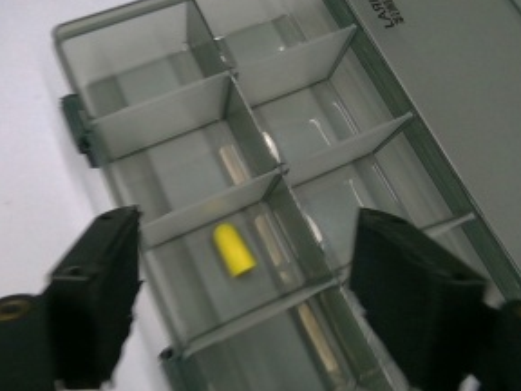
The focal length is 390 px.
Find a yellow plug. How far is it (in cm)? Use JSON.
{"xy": [234, 250], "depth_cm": 17.6}
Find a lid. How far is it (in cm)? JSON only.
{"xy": [476, 123], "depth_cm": 20.9}
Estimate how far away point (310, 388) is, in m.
0.17
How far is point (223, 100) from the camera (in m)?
0.19
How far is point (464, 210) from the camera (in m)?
0.16
